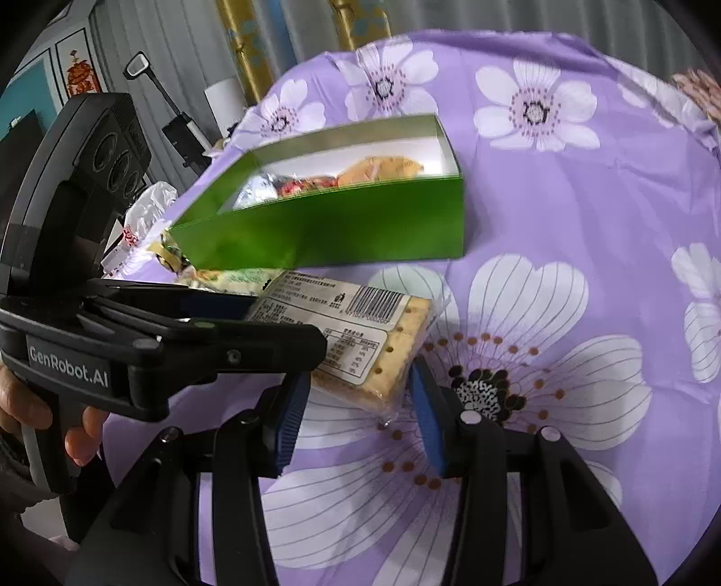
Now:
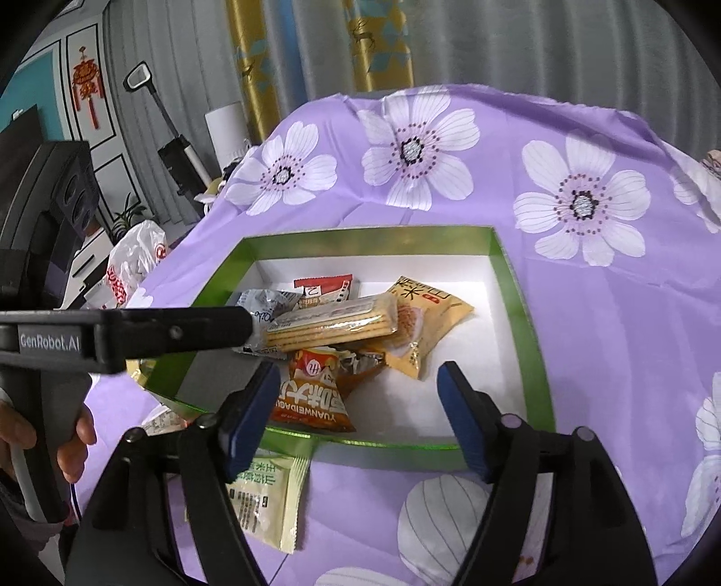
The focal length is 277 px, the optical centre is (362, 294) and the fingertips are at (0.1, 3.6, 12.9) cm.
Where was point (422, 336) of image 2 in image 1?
[378, 176]
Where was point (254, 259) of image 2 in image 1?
[256, 166]
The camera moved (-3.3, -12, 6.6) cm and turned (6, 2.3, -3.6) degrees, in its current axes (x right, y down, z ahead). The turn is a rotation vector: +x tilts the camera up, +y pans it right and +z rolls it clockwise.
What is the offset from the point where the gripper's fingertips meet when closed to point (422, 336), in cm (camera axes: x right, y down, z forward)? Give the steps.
Same point in image 1: (378, 176)
Lens distortion: too large to triangulate
Depth ~ 20.8 cm
Right of the camera = (x - centre x) * depth / focal length = (422 - 362) * 20.8 / 277 = 4.5 cm
Down from the camera = (y - centre y) * depth / focal length = (336 - 294) * 20.8 / 277 = 3.2 cm
From the fingertips = (right, down, depth) - fingertips = (4.5, 3.2, 20.8) - (0.1, 3.6, 12.9) = (4.4, -0.4, 7.9) cm
Between the fingers? no
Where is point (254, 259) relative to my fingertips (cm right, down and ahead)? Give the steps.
Same point in image 1: (256, 166)
Lens distortion: too large to triangulate
Depth ~ 30.5 cm
Right of the camera ~ -12.6 cm
Down from the camera ~ -4.1 cm
From the fingertips = (right, down, depth) - fingertips = (-12.6, -4.1, 30.5) - (0.1, 3.6, 12.9) = (-12.7, -7.7, 17.6) cm
Between the fingers? no
